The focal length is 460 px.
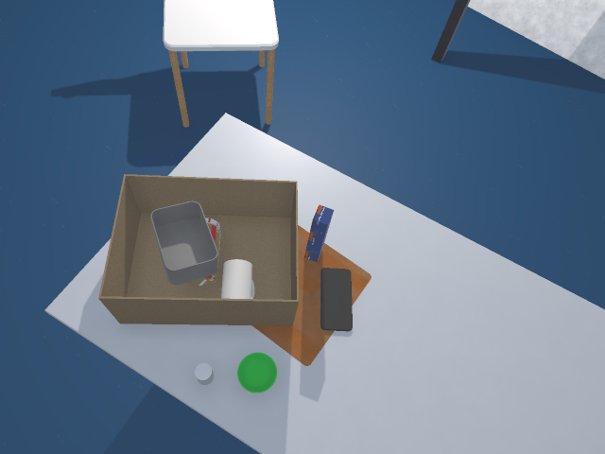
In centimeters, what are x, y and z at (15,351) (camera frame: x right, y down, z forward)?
(-98.9, 42.8, 159.3)

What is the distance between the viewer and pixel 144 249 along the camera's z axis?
45.61 inches

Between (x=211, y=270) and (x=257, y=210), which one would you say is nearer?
(x=211, y=270)

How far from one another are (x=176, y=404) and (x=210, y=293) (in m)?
0.653

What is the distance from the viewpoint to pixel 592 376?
3.646 feet

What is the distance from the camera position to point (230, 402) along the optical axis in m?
1.008

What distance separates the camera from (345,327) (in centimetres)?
110.4

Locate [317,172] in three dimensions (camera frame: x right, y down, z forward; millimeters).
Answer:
(42, -156, 1326)

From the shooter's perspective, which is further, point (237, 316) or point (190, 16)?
point (190, 16)

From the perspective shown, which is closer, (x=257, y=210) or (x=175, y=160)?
(x=257, y=210)

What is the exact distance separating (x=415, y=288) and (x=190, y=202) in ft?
1.963

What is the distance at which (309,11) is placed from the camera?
2.604 meters

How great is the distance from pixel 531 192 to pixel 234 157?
1.491 metres

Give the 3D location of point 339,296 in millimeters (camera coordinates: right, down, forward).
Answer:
(92, 171, 1141)

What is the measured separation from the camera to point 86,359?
1601mm

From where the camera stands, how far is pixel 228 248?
1181 millimetres

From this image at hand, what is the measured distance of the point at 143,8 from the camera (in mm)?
2488

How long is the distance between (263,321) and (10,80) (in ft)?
6.265

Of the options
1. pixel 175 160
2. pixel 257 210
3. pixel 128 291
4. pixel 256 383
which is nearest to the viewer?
pixel 256 383

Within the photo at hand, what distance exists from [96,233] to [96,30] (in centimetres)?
119.1

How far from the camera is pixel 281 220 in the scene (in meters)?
1.234

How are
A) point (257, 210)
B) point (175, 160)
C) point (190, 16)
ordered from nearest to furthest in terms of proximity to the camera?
point (257, 210) < point (190, 16) < point (175, 160)

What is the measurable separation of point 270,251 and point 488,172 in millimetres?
1401
